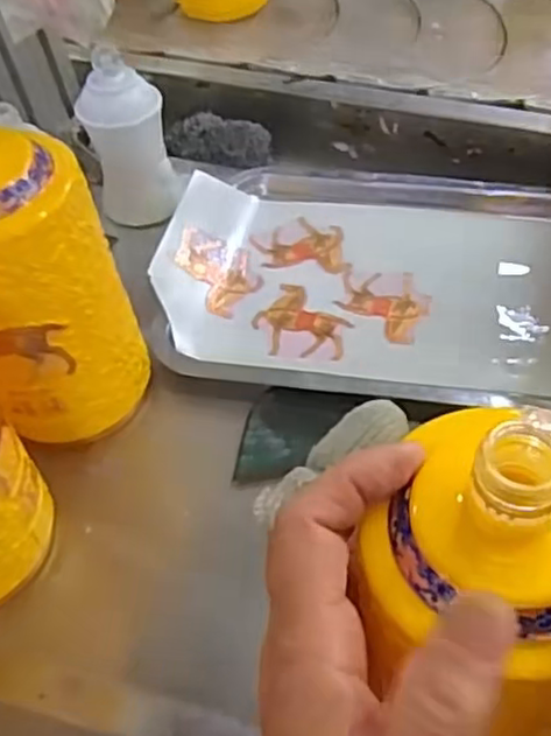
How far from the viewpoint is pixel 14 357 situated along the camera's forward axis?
15.41 inches

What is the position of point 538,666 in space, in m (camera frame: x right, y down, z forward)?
(0.069, 0.078, 0.197)

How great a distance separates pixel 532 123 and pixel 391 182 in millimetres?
114

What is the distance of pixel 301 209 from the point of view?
1.852ft

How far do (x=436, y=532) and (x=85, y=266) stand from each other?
235 millimetres

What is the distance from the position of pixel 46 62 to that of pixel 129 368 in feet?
0.856

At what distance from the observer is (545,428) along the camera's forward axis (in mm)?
201

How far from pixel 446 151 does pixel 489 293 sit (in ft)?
0.481

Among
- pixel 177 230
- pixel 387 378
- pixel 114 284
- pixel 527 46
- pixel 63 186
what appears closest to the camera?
pixel 63 186

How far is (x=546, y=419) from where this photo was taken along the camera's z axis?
203mm

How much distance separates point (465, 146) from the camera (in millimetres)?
573

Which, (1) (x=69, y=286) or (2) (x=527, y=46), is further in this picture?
(2) (x=527, y=46)

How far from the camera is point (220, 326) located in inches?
19.51

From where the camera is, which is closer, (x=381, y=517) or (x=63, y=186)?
(x=381, y=517)

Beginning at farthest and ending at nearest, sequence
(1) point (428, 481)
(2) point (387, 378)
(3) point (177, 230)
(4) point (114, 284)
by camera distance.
(3) point (177, 230) > (2) point (387, 378) > (4) point (114, 284) > (1) point (428, 481)

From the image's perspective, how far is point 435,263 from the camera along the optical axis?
1.704ft

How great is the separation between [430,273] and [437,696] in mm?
368

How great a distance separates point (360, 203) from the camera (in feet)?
1.846

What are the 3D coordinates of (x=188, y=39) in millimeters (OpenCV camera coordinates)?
(-76, -290, 683)

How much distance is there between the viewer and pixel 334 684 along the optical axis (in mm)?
203

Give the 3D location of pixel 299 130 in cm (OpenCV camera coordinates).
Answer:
(2.0, -19.0, 61.3)

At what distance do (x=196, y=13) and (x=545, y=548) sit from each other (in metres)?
0.636
